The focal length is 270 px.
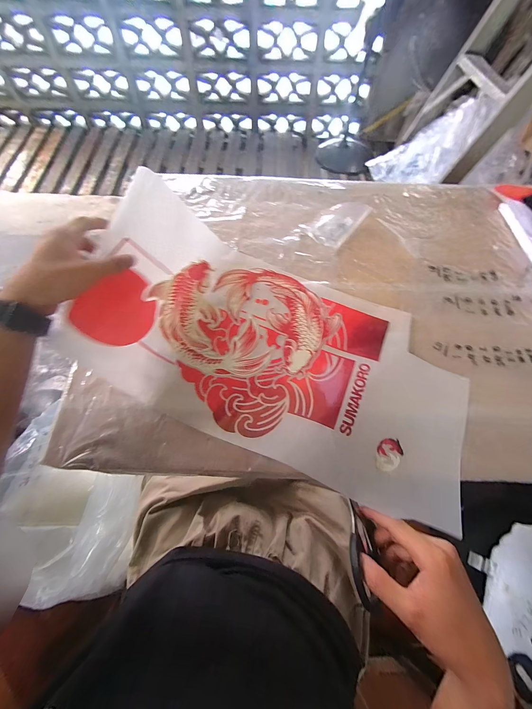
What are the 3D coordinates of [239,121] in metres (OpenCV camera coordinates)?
(-0.201, -1.782, 2.033)

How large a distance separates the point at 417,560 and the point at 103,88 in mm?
2898

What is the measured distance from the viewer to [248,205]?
51.1 centimetres

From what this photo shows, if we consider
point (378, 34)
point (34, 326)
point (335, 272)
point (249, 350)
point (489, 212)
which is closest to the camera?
point (34, 326)

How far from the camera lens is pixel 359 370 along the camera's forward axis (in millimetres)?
362

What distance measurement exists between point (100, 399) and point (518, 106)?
1.35m

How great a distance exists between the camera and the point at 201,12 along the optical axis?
1.58 meters

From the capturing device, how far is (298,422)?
1.071ft

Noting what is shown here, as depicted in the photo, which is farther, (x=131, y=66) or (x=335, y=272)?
(x=131, y=66)

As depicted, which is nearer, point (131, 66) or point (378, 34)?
point (378, 34)

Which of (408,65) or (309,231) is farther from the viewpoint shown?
(408,65)

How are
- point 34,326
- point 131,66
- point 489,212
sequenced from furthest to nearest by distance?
1. point 131,66
2. point 489,212
3. point 34,326

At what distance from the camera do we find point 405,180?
1.15 meters

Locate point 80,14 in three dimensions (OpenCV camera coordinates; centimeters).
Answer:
(-111.3, -203.8, 159.8)

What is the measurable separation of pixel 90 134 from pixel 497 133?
2.54 metres

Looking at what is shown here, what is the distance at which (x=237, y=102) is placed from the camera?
196.3 centimetres

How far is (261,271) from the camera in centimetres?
43.8

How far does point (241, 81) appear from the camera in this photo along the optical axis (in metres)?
1.86

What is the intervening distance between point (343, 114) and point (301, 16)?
22.48 inches

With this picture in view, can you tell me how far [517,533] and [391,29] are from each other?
2426mm

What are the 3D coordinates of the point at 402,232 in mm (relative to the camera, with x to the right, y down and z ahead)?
(247, -220, 482)

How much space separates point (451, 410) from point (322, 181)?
0.49 meters

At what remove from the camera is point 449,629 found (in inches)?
8.72
